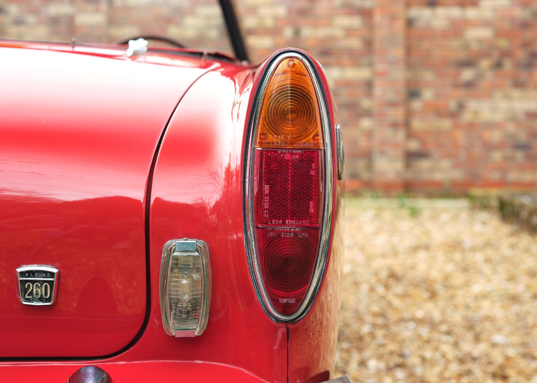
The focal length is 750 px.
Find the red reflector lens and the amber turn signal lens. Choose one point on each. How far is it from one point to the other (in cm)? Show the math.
Red reflector lens: at (288, 221), depth ≈ 79.1 cm
Amber turn signal lens: at (290, 109), depth ≈ 80.0 cm
Gap in the image plane ≈ 11.9 cm
Depth gap = 80.0 - 79.1 = 0.9 cm
Total distance = sqrt(gap in the image plane^2 + depth gap^2) = sqrt(11.9^2 + 0.9^2) = 11.9 cm
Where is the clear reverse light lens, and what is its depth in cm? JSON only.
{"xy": [185, 286], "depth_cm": 76.9}
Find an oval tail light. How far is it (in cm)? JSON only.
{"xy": [287, 186], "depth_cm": 79.0}
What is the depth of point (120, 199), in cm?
76.9
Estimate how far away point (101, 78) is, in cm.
84.6
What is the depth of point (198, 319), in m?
0.773
